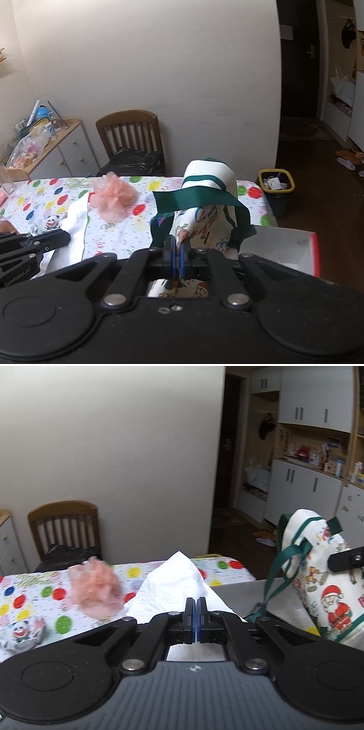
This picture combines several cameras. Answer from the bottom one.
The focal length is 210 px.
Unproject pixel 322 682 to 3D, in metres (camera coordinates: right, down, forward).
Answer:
(0.040, 0.038, 0.040)

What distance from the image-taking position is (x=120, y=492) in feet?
3.701

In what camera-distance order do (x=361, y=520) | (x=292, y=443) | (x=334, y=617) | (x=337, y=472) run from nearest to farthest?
(x=334, y=617), (x=361, y=520), (x=337, y=472), (x=292, y=443)

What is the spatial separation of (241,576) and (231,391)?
296.4 centimetres

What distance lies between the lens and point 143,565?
58.3 centimetres

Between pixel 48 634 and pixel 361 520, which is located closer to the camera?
pixel 48 634

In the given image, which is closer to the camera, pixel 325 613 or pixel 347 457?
pixel 325 613

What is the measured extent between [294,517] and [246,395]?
3.044m

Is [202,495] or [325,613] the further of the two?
[202,495]

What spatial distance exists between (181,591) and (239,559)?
1.947 m

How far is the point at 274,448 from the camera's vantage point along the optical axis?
7.101 ft

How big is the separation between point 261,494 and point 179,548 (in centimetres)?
175.2

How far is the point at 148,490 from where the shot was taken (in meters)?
1.179

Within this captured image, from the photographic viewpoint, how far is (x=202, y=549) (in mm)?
1523

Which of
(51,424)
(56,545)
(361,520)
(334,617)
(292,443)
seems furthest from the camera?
(292,443)

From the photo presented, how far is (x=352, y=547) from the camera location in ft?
4.590

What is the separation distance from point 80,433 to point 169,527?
795mm

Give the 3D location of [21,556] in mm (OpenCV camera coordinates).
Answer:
(-1010, 44, 1026)

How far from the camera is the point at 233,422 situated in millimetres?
2587

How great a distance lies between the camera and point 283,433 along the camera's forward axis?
2053 millimetres

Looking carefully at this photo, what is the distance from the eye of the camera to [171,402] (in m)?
0.954

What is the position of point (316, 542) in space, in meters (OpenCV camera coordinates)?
(0.134, -0.006, 0.180)

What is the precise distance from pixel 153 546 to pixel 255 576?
972 millimetres
